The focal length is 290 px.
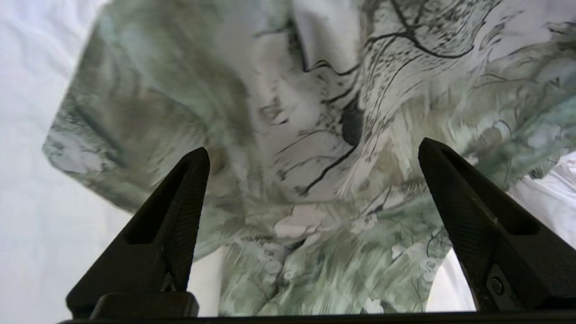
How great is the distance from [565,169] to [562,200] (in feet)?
0.276

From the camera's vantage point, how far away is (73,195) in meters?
0.341

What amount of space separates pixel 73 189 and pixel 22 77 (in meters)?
0.142

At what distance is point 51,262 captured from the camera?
30.8 cm

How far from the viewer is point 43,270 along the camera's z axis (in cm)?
30.4

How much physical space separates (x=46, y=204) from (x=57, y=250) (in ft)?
0.185

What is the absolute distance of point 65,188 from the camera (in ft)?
1.117

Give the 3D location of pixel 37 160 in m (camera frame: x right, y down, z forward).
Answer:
(-0.293, -0.003, 0.340)

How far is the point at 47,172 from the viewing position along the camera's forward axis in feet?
1.114

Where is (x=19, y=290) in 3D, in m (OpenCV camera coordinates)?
(-0.271, 0.130, 0.293)

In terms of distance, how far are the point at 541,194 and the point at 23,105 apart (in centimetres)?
111.4

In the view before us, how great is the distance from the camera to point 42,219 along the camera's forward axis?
32.2 centimetres

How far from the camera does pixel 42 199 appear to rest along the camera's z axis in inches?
12.93

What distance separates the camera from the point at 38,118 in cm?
34.2

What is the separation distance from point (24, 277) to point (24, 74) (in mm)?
228

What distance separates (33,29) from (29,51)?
0.029 metres

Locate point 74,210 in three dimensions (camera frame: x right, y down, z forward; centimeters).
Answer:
(-24.7, 5.5, 33.5)

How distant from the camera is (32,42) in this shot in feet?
1.150
